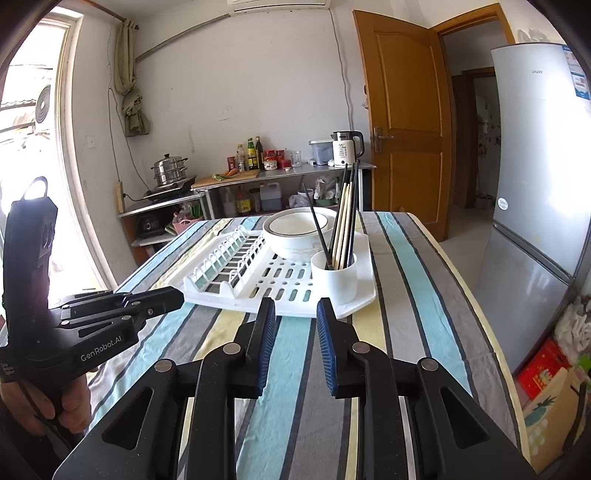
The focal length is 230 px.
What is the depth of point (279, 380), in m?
0.233
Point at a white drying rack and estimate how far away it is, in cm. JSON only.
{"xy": [210, 285], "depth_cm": 41.6}
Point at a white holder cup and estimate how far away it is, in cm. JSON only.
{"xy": [339, 284], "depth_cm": 30.8}
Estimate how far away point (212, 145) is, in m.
1.628
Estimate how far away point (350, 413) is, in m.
0.185
